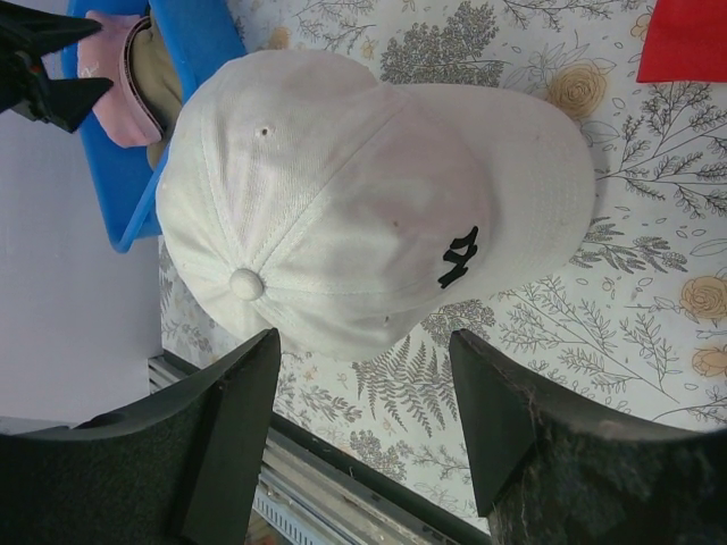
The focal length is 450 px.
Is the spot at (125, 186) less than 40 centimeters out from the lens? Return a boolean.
False
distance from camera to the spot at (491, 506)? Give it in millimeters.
Roughly 101 millimeters
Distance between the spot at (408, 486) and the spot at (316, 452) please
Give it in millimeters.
Roughly 175 millimeters
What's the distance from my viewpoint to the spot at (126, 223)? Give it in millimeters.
Roughly 630 millimeters
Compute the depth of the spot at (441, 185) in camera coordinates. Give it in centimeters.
Roughly 22.6 centimeters
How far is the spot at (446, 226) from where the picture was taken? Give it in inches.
Roughly 9.0 inches
